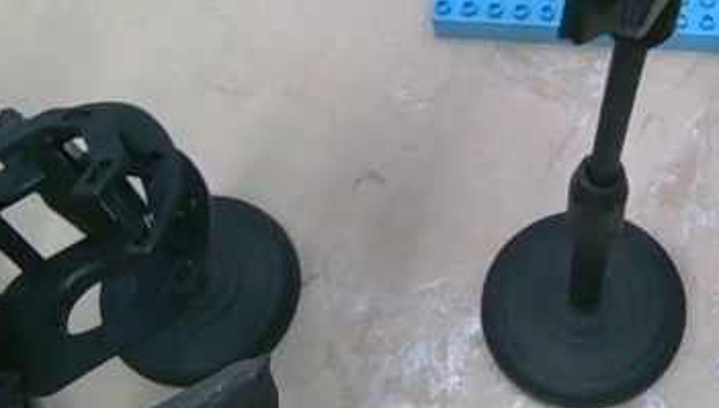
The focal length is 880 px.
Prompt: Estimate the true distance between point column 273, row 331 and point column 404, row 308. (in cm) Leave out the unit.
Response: 7

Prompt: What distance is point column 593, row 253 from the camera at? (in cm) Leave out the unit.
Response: 38

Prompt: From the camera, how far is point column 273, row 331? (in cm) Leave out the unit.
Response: 50

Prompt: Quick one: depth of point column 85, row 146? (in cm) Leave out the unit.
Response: 33

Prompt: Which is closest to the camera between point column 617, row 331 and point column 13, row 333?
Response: point column 13, row 333

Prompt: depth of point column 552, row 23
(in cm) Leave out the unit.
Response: 52

